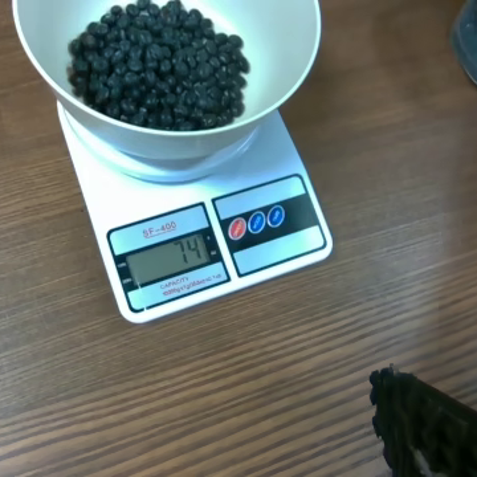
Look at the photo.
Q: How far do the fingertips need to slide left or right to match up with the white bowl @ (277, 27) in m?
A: Right 0.060 m
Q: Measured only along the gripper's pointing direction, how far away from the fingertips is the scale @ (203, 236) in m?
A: Around 0.185 m
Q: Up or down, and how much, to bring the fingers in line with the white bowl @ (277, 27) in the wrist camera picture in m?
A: Up 0.074 m
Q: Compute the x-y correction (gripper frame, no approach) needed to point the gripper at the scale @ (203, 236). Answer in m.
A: Right 0.012 m; down 0.051 m
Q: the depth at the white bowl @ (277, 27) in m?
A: Around 0.278 m
